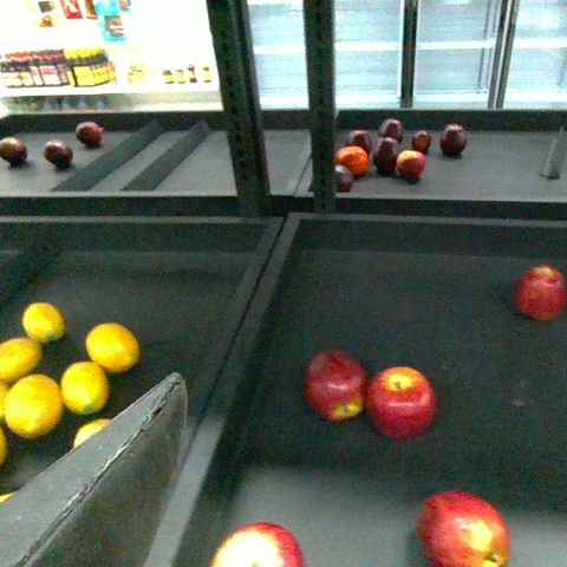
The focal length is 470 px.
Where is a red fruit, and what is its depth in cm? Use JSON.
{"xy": [462, 532], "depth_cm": 41.3}
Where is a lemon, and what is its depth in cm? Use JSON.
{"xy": [34, 398], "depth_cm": 58.9}
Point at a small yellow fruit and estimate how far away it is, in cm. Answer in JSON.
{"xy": [15, 357], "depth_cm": 68.3}
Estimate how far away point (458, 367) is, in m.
0.686
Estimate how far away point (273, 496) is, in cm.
52.7
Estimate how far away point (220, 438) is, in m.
0.509
